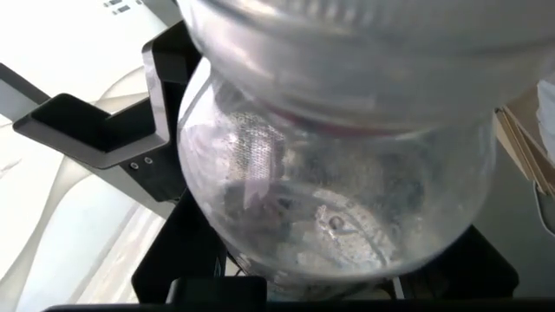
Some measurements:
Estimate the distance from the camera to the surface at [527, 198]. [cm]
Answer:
Estimated at 112.8 cm.
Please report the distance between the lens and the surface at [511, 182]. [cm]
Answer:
About 121.8 cm.
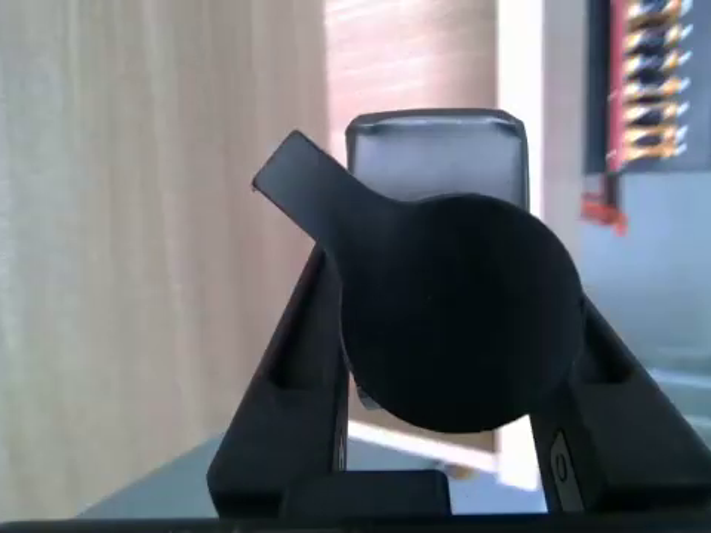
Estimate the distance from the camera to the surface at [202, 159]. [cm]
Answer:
Estimated at 40.3 cm.
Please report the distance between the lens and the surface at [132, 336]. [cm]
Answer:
About 36.3 cm.
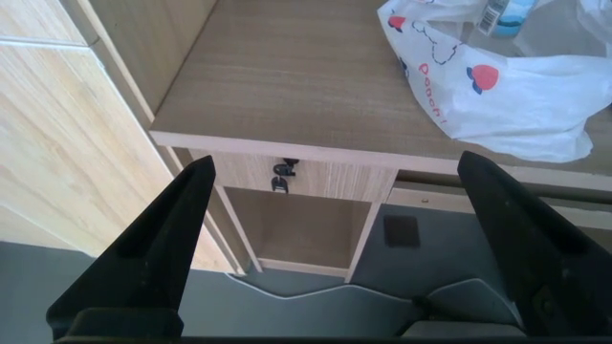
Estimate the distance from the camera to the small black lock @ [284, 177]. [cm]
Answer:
Estimated at 46.3 cm.
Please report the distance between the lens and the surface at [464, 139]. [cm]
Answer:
About 36.5 cm.
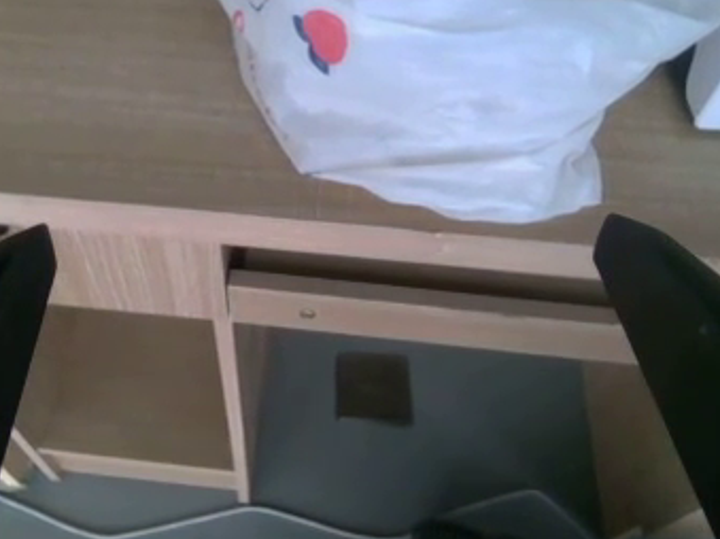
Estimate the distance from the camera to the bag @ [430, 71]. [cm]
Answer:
Estimated at 32.1 cm.
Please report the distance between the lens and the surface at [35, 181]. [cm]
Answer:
About 36.9 cm.
